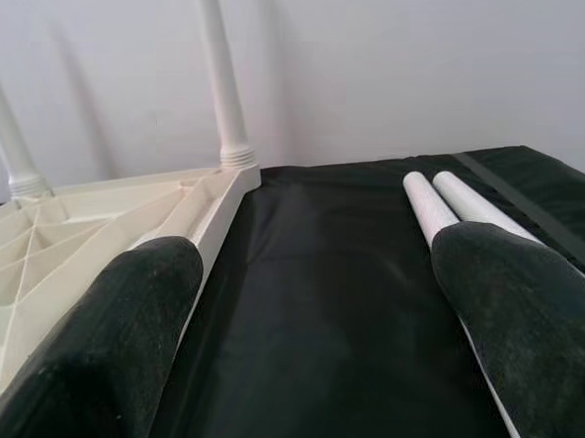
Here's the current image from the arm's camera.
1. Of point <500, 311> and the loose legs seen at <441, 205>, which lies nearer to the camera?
point <500, 311>
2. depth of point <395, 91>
561 millimeters
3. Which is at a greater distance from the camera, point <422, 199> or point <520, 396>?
point <422, 199>
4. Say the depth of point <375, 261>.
332 millimeters
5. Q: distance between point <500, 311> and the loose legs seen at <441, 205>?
276 millimeters
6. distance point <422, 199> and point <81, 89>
562 millimeters
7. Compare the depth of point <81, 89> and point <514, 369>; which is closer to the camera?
point <514, 369>
